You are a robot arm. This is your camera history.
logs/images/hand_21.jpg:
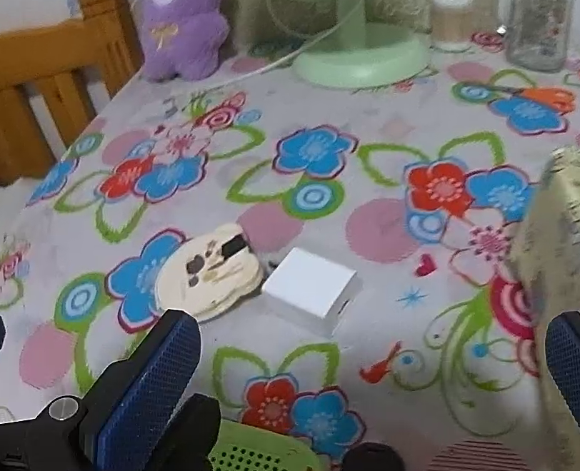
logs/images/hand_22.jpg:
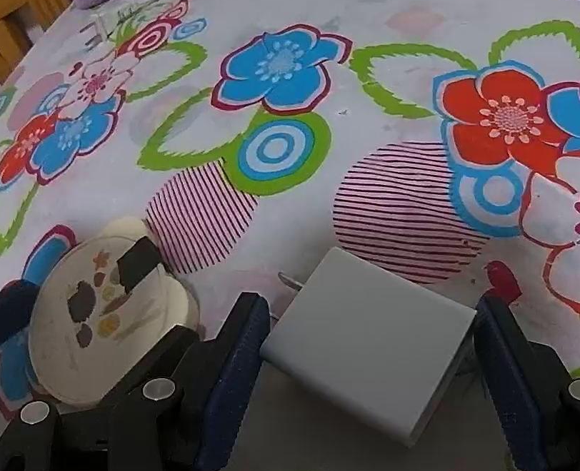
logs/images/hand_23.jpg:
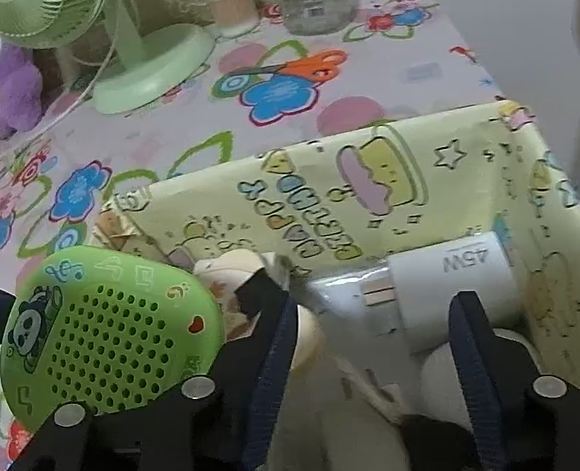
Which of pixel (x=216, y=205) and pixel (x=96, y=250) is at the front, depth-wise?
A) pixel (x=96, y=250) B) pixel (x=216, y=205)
A) pixel (x=96, y=250)

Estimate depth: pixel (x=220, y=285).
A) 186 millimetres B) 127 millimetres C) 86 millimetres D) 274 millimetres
A) 186 millimetres

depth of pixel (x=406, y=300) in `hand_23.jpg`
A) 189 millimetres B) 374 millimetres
A) 189 millimetres

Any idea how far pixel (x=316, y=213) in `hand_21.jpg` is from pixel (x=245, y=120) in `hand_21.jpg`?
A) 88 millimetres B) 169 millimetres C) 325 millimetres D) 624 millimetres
B) 169 millimetres

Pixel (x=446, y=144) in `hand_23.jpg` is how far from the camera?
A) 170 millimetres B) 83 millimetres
A) 170 millimetres

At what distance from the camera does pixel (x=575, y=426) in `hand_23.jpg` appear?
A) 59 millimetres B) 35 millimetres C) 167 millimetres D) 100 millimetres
A) 59 millimetres

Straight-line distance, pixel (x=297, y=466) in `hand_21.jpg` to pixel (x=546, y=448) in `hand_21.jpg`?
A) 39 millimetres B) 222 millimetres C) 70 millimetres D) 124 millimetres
D) 124 millimetres

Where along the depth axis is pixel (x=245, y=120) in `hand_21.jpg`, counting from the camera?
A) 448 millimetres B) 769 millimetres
A) 448 millimetres

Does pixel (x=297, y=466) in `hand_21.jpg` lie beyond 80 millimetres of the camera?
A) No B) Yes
B) Yes

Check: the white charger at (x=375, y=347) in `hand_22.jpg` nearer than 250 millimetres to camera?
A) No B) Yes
B) Yes

